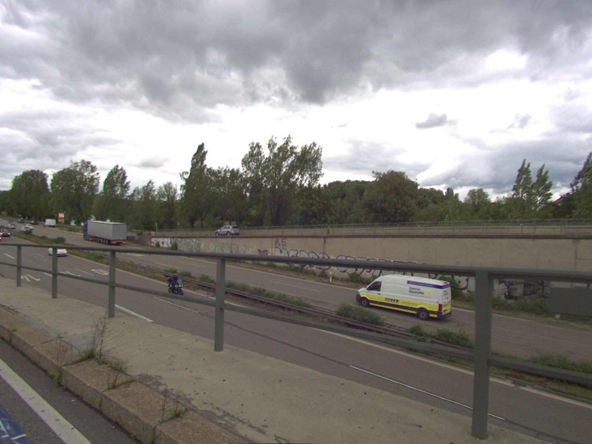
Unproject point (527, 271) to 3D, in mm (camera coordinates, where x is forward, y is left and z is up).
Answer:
(29013, -17718, -3686)

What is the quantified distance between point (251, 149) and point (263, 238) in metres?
23.5

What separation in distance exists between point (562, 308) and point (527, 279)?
280 cm

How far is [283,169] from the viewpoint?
7363 centimetres

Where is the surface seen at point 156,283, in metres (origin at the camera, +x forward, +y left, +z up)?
(30.72, 11.80, -5.04)

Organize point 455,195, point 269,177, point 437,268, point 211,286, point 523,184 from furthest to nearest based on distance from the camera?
point 269,177, point 455,195, point 523,184, point 437,268, point 211,286

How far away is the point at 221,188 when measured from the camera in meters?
62.6

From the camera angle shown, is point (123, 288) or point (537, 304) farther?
point (123, 288)

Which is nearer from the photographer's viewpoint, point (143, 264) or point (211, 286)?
point (211, 286)

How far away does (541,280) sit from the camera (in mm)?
28483

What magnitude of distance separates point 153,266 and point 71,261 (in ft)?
36.5

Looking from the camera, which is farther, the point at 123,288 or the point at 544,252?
the point at 123,288

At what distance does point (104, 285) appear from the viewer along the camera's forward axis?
3214 centimetres

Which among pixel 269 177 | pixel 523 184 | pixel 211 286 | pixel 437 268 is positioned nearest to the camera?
pixel 211 286

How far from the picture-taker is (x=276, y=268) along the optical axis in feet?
148

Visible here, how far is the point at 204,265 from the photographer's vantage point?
48271 mm

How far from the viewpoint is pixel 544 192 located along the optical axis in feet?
140

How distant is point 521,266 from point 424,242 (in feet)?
25.1

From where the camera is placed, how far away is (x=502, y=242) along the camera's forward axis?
30.1 meters

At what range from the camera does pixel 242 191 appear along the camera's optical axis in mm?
65119

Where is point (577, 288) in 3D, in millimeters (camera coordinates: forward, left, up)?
(27125, -19978, -4578)

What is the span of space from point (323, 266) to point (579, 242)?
22466 millimetres

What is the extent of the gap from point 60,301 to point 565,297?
3635 centimetres
